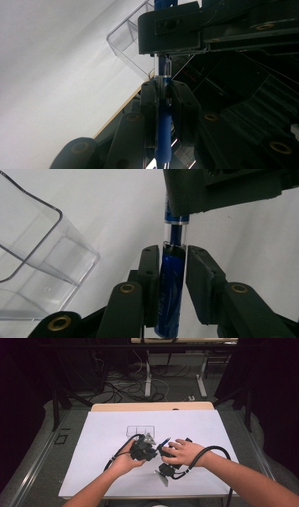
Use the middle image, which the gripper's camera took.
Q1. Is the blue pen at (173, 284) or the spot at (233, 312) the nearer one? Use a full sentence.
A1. For the blue pen at (173, 284) versus the spot at (233, 312), closer to the camera is the spot at (233, 312).

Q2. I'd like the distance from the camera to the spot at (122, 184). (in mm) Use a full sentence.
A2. Looking through the camera, the spot at (122, 184) is about 249 millimeters away.

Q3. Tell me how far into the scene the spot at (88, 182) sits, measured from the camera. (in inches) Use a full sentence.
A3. The camera sees the spot at (88, 182) at a depth of 10 inches.

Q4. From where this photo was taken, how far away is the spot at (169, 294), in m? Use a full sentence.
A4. The range from the camera to the spot at (169, 294) is 0.10 meters.

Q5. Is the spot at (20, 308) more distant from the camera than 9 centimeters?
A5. yes

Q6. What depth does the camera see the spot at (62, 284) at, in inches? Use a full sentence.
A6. The distance between the lens and the spot at (62, 284) is 8 inches.

